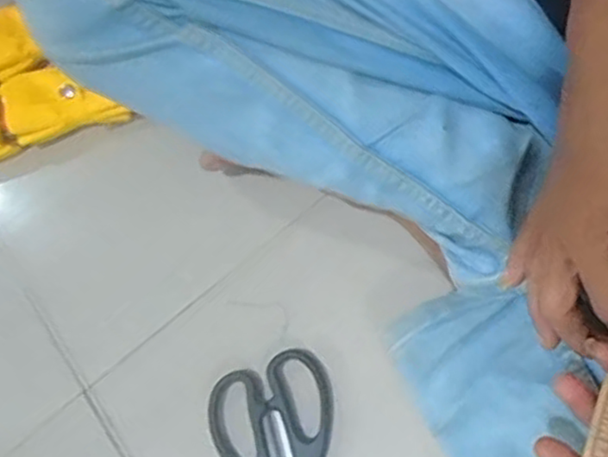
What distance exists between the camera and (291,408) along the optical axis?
1.501ft

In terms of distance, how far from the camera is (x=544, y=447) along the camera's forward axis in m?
0.309

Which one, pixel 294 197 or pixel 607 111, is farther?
pixel 294 197

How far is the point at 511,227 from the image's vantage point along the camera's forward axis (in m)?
0.377

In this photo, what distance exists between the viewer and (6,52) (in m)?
0.586

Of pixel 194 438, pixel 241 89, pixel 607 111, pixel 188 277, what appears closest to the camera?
pixel 607 111

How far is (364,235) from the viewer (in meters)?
0.489

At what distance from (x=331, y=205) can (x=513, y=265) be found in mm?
163

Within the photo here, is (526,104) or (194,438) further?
(194,438)

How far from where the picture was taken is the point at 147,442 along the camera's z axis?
47.6cm

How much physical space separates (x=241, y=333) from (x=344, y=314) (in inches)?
2.74

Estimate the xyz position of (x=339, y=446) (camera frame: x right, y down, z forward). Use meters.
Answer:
(0.025, 0.133, 0.446)

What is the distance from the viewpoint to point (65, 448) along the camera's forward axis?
1.617 ft

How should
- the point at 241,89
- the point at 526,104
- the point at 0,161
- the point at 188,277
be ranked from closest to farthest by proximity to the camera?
1. the point at 526,104
2. the point at 241,89
3. the point at 188,277
4. the point at 0,161

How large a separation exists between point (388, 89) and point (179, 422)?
0.825ft

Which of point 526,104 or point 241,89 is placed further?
point 241,89

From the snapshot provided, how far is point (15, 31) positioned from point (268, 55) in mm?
295

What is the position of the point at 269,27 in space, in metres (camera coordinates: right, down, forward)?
(-0.020, -0.120, 0.398)

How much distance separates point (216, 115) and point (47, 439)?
242mm

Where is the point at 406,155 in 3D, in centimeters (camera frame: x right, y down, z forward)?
(6.0, -4.2, 38.8)

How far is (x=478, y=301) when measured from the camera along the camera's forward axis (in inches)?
15.98

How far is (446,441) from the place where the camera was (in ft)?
1.335

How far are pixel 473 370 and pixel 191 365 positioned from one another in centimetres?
19.1
